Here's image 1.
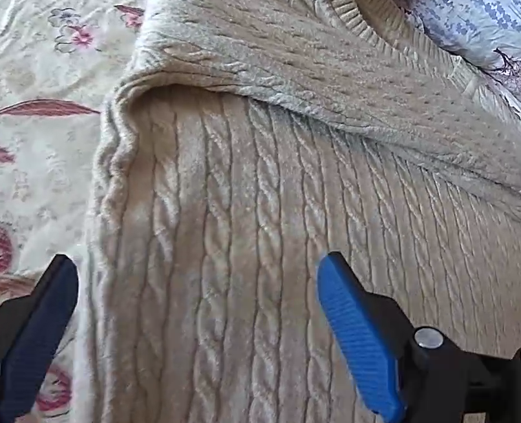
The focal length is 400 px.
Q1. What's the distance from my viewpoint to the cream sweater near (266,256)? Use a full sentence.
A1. The depth at the cream sweater near (266,256) is 17.9 centimeters.

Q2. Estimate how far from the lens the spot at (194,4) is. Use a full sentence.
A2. The camera is separated from the spot at (194,4) by 21.1 centimeters.

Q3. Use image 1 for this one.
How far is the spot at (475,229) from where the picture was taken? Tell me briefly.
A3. The spot at (475,229) is at a depth of 27.5 centimeters.

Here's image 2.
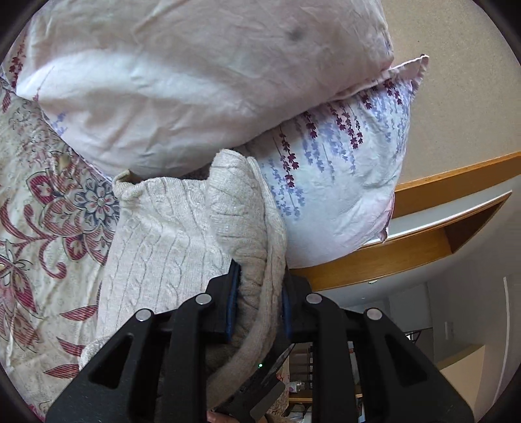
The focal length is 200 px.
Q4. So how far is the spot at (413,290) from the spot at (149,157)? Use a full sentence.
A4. The actual distance between the spot at (413,290) and the spot at (149,157) is close to 533.4 centimeters.

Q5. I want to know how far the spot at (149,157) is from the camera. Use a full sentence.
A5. The spot at (149,157) appears at a camera distance of 15.0 centimeters.

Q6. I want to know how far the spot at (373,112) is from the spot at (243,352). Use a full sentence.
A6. The straight-line distance between the spot at (373,112) and the spot at (243,352) is 28.2 centimeters.

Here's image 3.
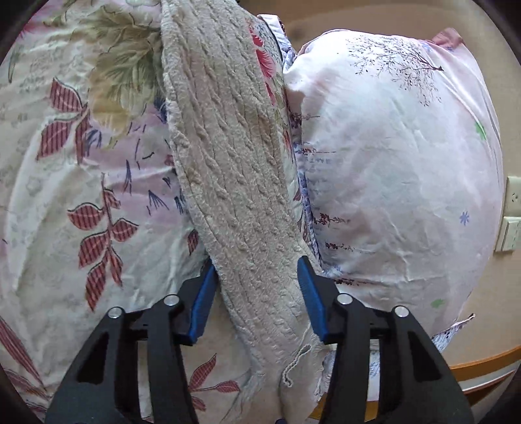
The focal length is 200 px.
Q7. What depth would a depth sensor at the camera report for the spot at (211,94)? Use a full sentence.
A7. The picture puts the spot at (211,94) at a depth of 11.0 centimeters.

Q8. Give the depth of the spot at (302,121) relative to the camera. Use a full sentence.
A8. The range from the camera to the spot at (302,121) is 19.7 centimeters.

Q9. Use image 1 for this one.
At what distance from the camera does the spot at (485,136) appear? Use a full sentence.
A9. Measured from the camera, the spot at (485,136) is 32.2 centimeters away.

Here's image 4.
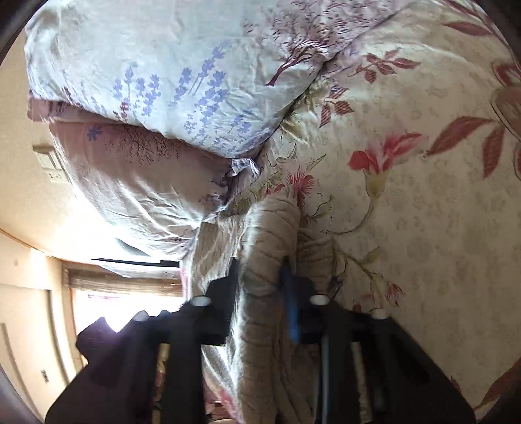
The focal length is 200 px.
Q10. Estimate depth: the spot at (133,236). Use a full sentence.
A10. The range from the camera to the spot at (133,236) is 31.5 centimeters.

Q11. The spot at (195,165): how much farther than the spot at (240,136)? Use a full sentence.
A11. The depth offset of the spot at (195,165) relative to the spot at (240,136) is 5.3 centimeters.

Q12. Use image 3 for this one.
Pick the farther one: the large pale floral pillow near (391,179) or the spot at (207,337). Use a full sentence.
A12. Between the large pale floral pillow near (391,179) and the spot at (207,337), the more distant from the lens is the large pale floral pillow near (391,179).

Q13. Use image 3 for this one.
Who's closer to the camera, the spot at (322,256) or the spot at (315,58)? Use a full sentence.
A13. Of the spot at (322,256) and the spot at (315,58), the one in front from the camera's view is the spot at (315,58).

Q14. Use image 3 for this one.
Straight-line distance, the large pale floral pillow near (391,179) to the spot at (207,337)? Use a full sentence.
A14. The actual distance between the large pale floral pillow near (391,179) and the spot at (207,337) is close to 20.6 centimeters.

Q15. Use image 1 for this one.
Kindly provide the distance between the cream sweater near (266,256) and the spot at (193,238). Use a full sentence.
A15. The direct distance between the cream sweater near (266,256) and the spot at (193,238) works out to 3.5 centimeters.

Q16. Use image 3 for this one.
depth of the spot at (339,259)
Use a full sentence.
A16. Seen from the camera, the spot at (339,259) lies at a depth of 24.3 centimeters.

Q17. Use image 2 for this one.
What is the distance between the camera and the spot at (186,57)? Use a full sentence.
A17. In camera coordinates, the spot at (186,57) has a depth of 9.1 centimeters.

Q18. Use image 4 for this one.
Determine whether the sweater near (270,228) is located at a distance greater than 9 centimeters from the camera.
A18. Yes.

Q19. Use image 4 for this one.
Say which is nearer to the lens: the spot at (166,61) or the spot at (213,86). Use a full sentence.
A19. Checking the spot at (166,61) against the spot at (213,86), the one with less depth is the spot at (166,61).

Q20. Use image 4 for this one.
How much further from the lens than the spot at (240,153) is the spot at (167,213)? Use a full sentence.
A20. Measured from the camera, the spot at (167,213) sits behind the spot at (240,153) by 5.0 centimeters.

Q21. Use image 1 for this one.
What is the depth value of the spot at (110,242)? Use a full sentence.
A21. In camera coordinates, the spot at (110,242) has a depth of 14.3 centimeters.

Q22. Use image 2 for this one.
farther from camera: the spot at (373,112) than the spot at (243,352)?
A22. Yes.

